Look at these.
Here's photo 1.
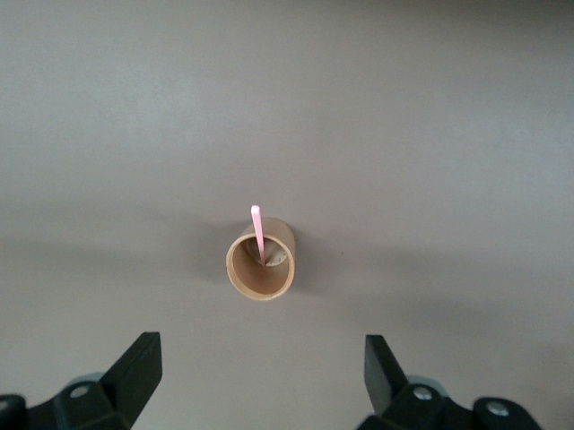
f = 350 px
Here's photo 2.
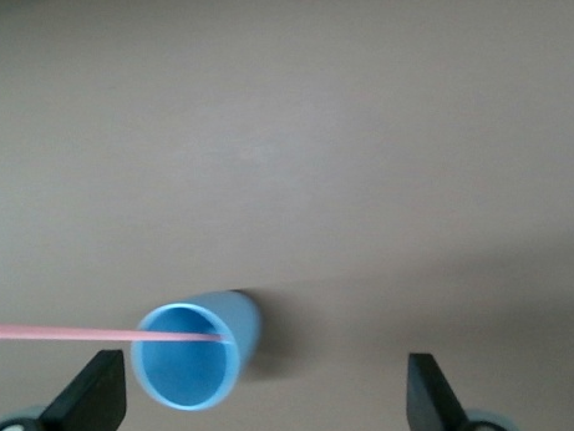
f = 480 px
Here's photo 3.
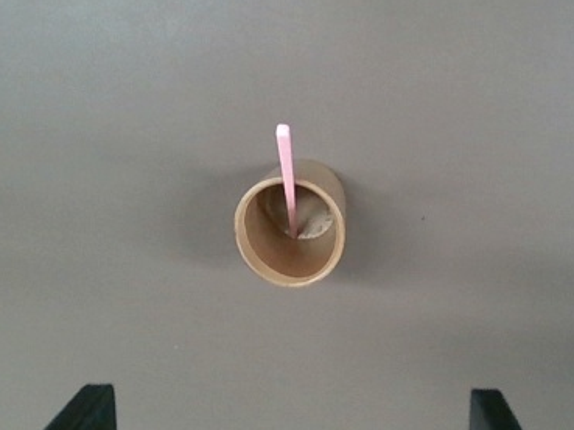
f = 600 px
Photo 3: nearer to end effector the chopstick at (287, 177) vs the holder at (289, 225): chopstick
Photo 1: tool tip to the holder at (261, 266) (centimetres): 35.4
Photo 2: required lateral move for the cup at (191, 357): left
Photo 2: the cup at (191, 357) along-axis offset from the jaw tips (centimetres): 23.6
